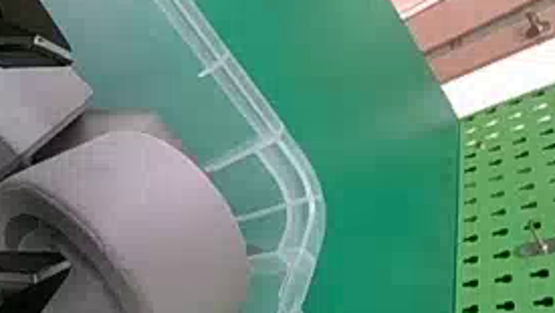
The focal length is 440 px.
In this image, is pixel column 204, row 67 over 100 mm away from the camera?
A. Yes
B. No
A
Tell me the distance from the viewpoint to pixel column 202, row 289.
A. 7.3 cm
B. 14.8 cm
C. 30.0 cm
B
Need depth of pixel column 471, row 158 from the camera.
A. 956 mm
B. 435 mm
A
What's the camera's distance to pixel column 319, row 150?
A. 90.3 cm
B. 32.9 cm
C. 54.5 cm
C
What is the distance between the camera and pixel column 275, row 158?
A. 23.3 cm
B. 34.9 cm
A
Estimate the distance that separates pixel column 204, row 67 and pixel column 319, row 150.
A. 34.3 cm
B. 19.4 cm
A
